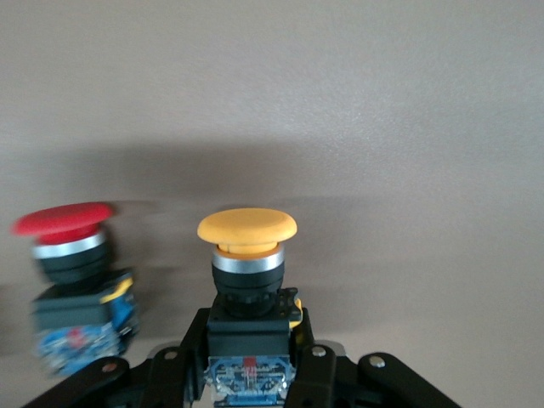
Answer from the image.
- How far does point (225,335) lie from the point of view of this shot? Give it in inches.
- Roughly 5.2in from the viewpoint.
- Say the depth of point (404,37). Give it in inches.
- I'd say 6.5in.
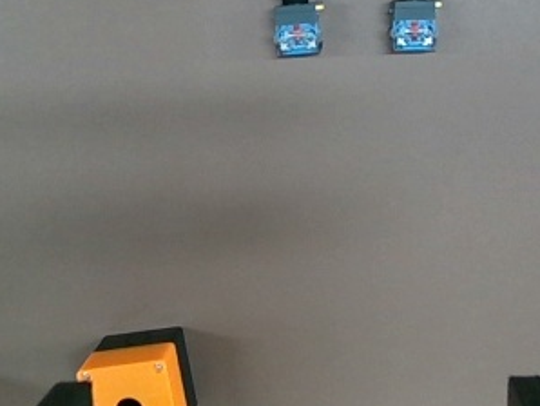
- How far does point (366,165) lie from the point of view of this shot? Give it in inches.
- Roughly 23.1in from the viewpoint.
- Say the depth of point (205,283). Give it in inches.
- I'd say 24.8in.
